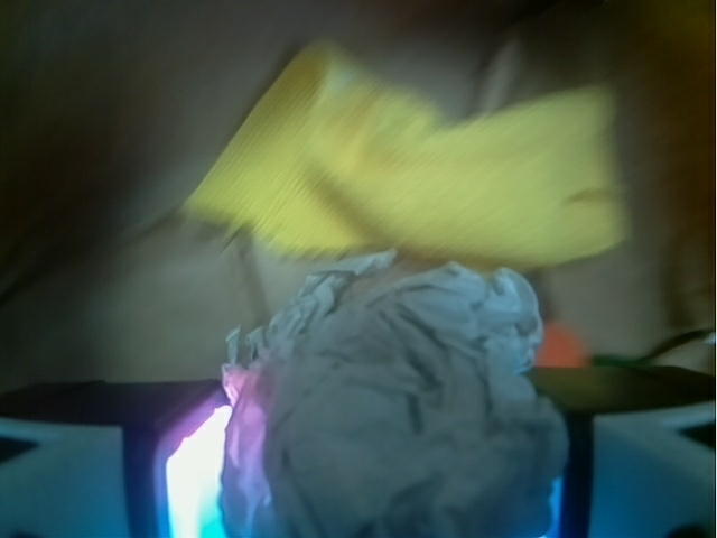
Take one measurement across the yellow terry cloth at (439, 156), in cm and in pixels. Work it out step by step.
Actual span ≈ 14.2 cm
Opposite edges: (229, 145), (613, 166)
Span in pixels = √((613 − 229)² + (166 − 145)²) = 385 px
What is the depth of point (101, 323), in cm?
14.0
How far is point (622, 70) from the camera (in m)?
0.129
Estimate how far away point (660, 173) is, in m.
0.139
